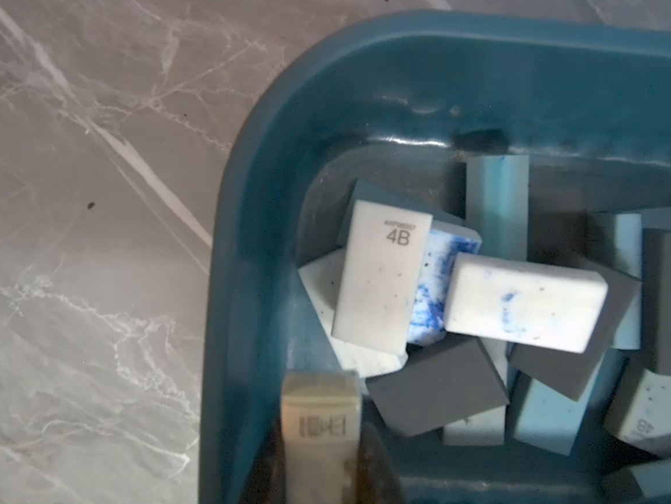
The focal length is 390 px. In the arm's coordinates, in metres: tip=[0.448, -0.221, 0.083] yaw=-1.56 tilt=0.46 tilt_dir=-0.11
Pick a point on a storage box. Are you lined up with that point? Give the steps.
Storage box: at (561, 36)
Spot straight below the gripper: (323, 447)
Error right in the picture ~ 0.056 m
Error up in the picture ~ 0.092 m
Picture right, in the arm's axes = (cos(yaw), sin(yaw)) = (cos(-1.56), sin(-1.56)) = (0.011, -1.000)
Picture up, in the arm's axes = (-sin(yaw), cos(yaw)) = (1.000, 0.011)
Move = error right * picture right + error up * picture up = 0.056 * (0.011, -1.000) + 0.092 * (1.000, 0.011) = (0.093, -0.055) m
Target = tip + move = (0.448, -0.221) + (0.093, -0.055) = (0.541, -0.276) m
Length of the move = sqrt(0.093**2 + (-0.055)**2) = 0.108 m
Lined up (within 0.02 m)? 0.108 >= 0.02, so no
